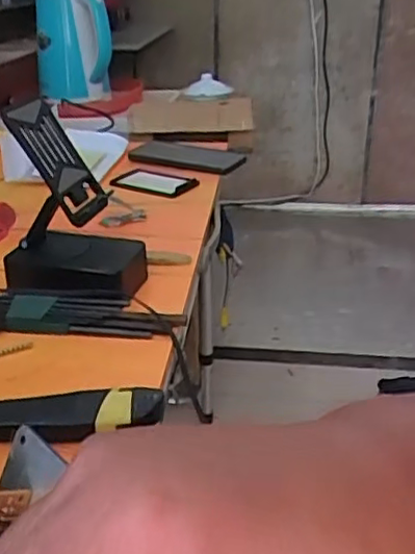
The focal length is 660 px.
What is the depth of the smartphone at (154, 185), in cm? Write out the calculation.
Edges: (116, 177), (190, 190)
True size across the view ≈ 10.4 cm
Size in the image = sqrt((190 - 116)^2 + (190 - 177)^2) = 75 px
Distance from the camera = focal length * true size / size in the image = 660 * 10.4 / 75 = 91.5 cm
